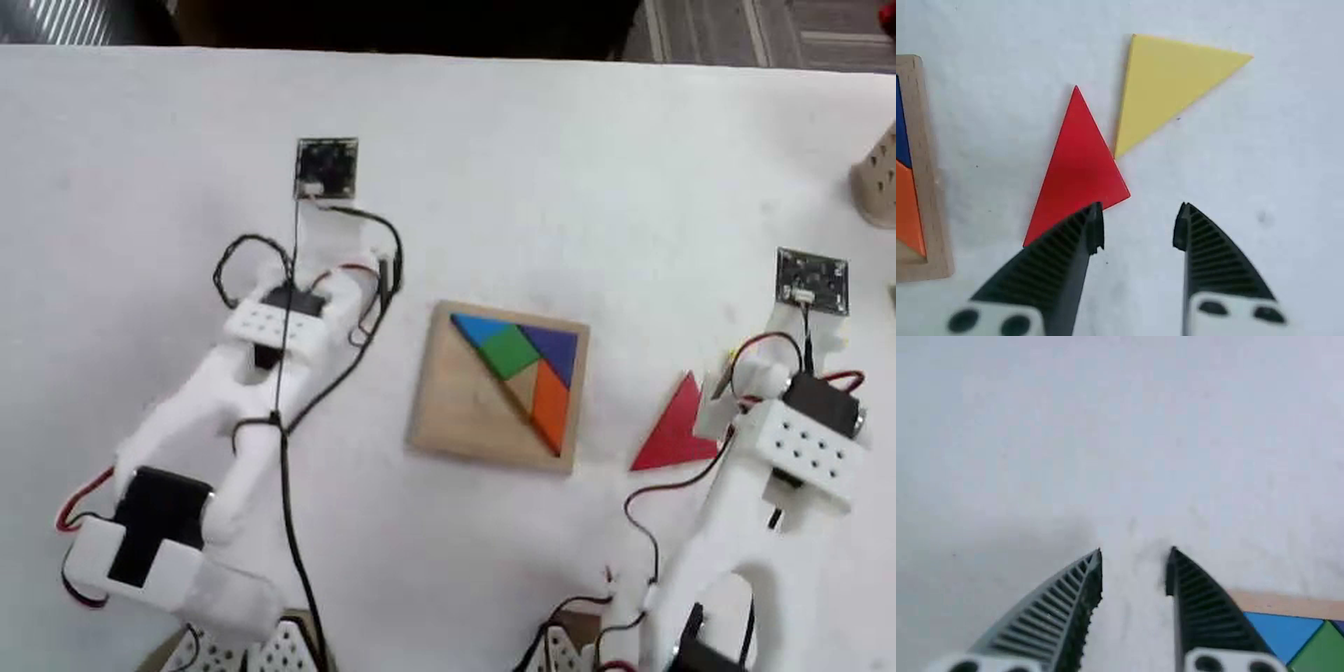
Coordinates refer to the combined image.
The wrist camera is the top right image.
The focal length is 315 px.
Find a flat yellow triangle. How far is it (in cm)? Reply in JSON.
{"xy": [1170, 84], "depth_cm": 17.4}
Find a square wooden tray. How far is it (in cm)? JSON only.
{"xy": [931, 209], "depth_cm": 17.7}
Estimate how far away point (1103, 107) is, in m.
0.18
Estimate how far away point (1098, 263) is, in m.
0.19
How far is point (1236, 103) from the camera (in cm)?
18.3
